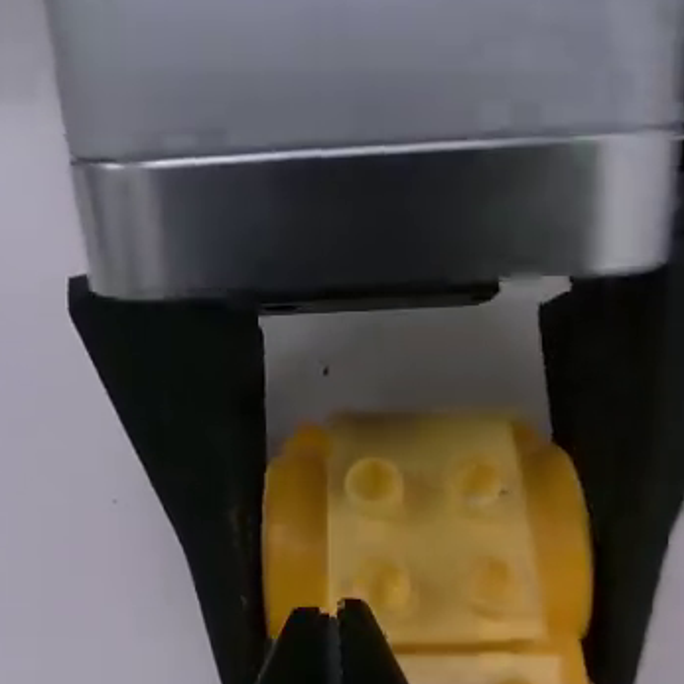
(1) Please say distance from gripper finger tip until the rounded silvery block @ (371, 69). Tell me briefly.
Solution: From the end effector fingertips to the rounded silvery block @ (371, 69) it is 2.6 inches.
